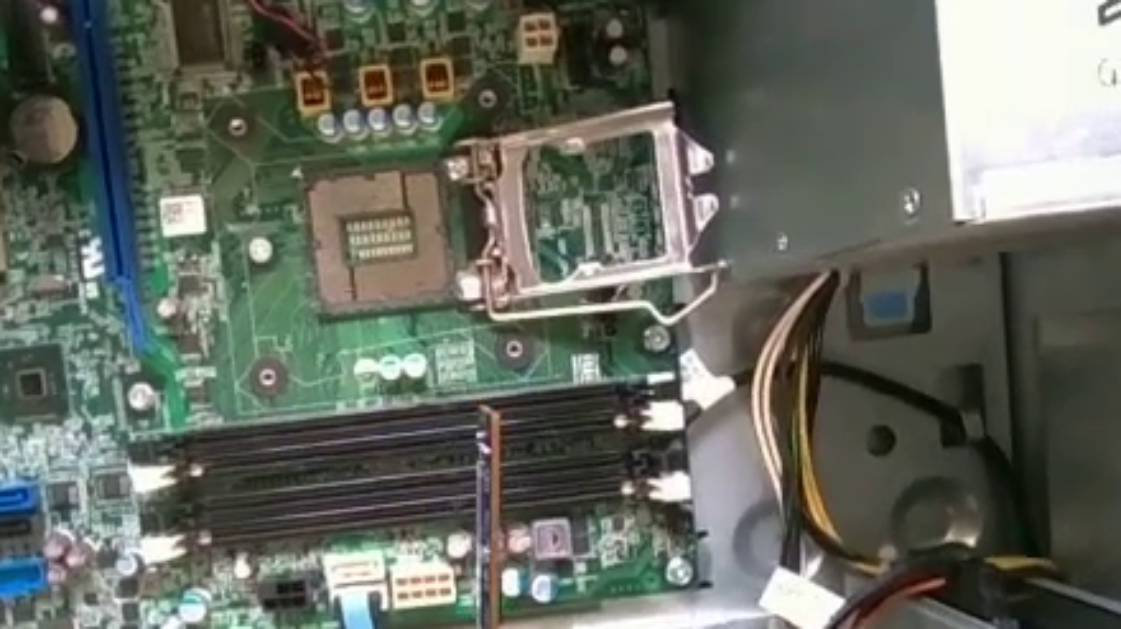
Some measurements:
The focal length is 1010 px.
What would you say the width of the processor socket is? (Unit: mm) Answer in JSON.
Answer:
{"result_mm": 39}
Please compute the straight-line distance between the motherboard seen at column 240, row 207 and the processor socket seen at column 378, row 240. (Unit: mm) Answer in JSON.
Answer:
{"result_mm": 42}
